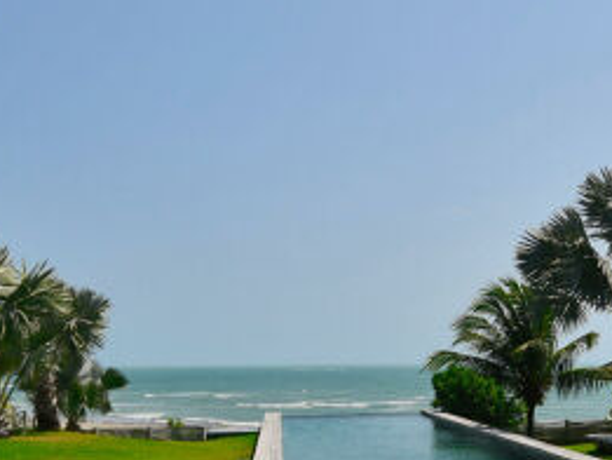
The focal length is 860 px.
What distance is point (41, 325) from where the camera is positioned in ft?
91.8

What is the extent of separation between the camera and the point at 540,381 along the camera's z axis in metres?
26.7

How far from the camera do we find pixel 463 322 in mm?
28484

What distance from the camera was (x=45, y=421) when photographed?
3167 cm

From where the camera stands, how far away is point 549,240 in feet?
61.5

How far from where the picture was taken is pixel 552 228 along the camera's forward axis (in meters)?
18.7

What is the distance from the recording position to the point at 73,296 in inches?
1303

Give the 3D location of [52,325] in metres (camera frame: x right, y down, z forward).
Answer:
(-7.97, 3.15, 28.46)

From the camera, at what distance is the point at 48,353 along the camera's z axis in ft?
98.5

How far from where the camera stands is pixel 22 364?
93.8ft
